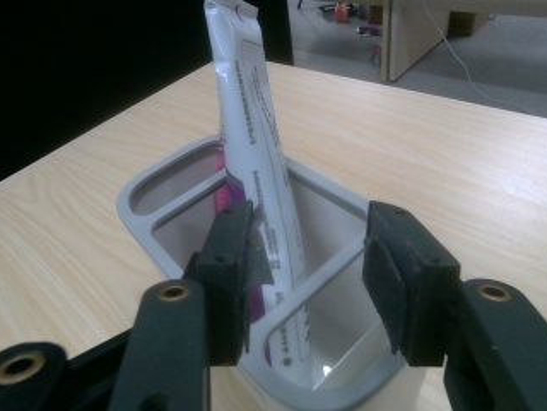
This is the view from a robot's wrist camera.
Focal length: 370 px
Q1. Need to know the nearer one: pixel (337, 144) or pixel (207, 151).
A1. pixel (207, 151)

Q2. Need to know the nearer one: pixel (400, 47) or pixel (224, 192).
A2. pixel (224, 192)

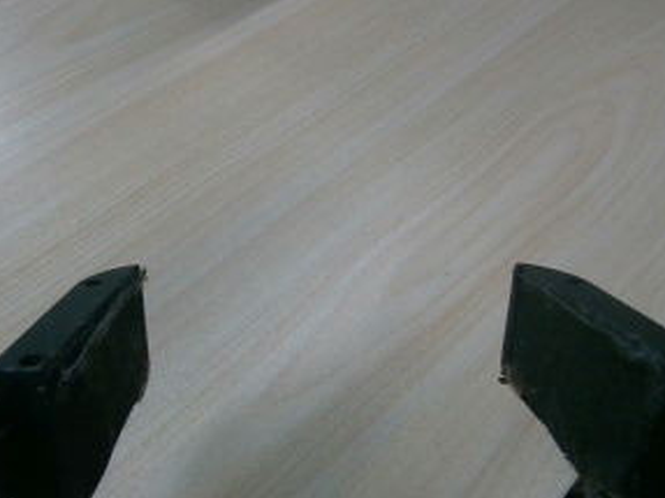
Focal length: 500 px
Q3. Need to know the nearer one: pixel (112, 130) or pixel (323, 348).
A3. pixel (323, 348)

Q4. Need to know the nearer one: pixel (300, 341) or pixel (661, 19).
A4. pixel (300, 341)

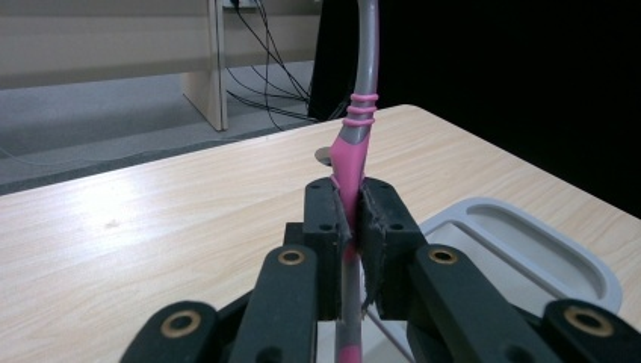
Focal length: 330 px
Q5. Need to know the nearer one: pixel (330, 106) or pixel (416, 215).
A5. pixel (416, 215)

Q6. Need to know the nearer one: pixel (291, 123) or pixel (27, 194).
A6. pixel (27, 194)

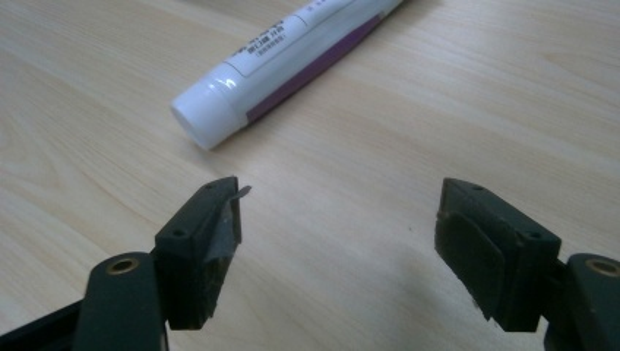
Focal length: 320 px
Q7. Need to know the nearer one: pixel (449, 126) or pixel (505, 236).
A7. pixel (505, 236)

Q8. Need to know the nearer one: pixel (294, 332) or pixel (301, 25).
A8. pixel (294, 332)

